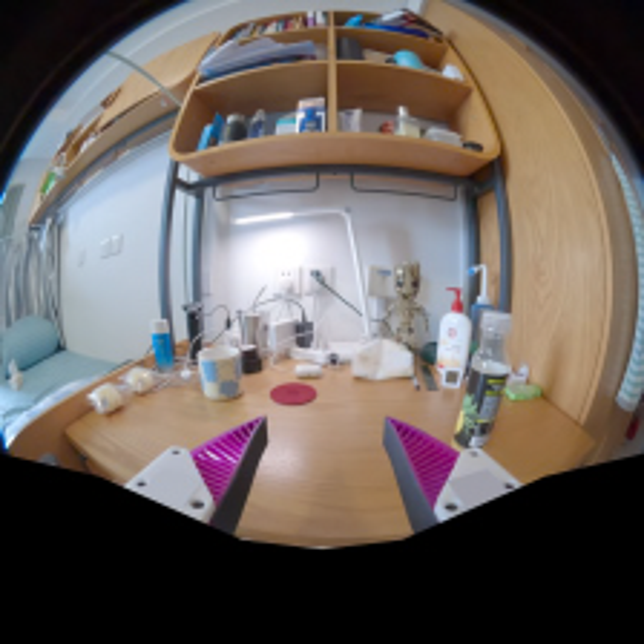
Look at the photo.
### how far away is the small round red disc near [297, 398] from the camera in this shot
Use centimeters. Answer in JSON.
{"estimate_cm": 44.1}

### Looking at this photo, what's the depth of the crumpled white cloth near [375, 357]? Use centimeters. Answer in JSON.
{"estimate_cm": 53.0}

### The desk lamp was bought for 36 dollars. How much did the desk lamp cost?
The desk lamp cost 36 dollars.

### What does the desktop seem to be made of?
The desktop seems to be made of wood.

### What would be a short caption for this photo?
Cluttered desk beneath shelves

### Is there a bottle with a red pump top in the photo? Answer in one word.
Yes

